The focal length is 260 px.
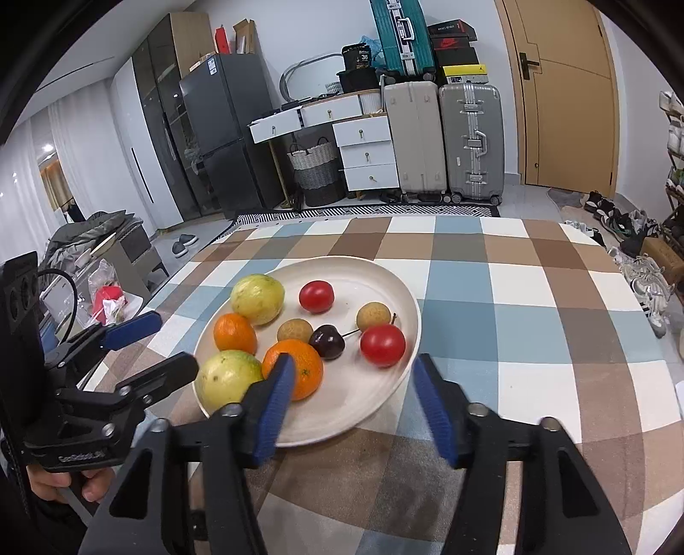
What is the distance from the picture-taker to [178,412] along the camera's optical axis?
0.18 m

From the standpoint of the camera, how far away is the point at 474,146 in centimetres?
115.6

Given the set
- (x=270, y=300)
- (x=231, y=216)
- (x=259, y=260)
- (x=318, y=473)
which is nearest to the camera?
(x=318, y=473)

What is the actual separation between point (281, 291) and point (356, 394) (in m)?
0.12

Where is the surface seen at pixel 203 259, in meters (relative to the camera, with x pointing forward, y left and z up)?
(0.419, 0.275, 0.065)

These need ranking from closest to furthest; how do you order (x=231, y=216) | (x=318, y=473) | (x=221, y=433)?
(x=221, y=433) < (x=318, y=473) < (x=231, y=216)

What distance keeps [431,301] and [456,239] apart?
11.9 centimetres

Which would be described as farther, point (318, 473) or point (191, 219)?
point (191, 219)

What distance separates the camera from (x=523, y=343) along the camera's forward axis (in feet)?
0.57

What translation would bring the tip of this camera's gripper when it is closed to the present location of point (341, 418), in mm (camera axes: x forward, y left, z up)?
(28, 10, -43)

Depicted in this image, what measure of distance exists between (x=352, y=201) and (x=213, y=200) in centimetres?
150.0

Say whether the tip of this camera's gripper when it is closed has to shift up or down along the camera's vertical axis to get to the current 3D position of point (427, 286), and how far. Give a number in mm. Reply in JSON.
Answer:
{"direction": "up", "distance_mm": 46}

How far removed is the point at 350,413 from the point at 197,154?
2.65 metres

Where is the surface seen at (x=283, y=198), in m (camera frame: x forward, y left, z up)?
(2.024, 0.594, 0.811)

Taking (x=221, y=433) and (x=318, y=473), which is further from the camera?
(x=318, y=473)

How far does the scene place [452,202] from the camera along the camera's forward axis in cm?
143.6

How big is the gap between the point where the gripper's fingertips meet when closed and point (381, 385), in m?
0.05

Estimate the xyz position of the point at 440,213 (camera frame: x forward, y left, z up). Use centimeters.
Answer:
(137.2, -48.3, 46.1)

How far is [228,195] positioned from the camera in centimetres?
194.5

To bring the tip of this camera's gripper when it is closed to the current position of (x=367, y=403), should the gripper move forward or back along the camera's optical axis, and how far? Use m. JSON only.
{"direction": "forward", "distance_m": 0.032}

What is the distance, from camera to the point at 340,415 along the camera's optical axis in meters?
0.16

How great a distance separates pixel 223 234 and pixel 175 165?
1178 mm

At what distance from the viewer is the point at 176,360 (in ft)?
0.39

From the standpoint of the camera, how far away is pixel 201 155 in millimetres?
1728

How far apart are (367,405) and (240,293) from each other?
14.5cm

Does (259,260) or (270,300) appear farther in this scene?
(259,260)

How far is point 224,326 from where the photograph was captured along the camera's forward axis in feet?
0.66
